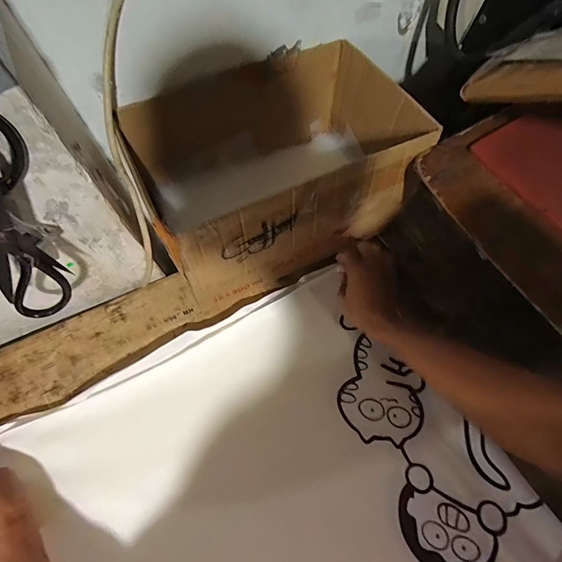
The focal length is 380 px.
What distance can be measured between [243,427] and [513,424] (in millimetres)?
293

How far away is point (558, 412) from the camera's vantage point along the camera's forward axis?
31.3cm

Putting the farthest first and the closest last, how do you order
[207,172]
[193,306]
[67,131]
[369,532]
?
[207,172] → [193,306] → [369,532] → [67,131]

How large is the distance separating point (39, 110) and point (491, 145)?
20.03 inches

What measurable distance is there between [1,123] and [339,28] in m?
0.48

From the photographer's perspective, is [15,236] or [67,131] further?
[67,131]

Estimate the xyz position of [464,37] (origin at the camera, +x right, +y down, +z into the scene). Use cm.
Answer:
(27.3, -36.3, 56.1)

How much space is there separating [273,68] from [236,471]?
555 mm

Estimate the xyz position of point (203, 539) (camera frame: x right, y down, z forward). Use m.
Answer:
(-0.085, 0.283, 0.412)

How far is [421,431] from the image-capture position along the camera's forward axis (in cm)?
48.2

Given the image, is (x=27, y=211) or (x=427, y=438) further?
(x=427, y=438)

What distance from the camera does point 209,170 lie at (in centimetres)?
63.4

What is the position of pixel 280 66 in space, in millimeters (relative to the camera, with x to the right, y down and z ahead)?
(0, -319, 559)

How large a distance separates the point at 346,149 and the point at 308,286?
27.3 centimetres

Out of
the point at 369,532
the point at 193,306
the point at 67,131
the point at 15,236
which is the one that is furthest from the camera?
the point at 193,306

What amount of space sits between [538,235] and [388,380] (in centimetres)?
25.1

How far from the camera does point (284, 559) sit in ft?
1.37

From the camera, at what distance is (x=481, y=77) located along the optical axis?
409mm

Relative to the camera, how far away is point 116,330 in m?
0.53

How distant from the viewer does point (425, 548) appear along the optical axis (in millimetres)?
426

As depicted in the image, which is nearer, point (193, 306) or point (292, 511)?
point (292, 511)

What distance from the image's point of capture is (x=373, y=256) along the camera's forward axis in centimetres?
52.9

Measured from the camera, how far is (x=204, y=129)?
59.0cm
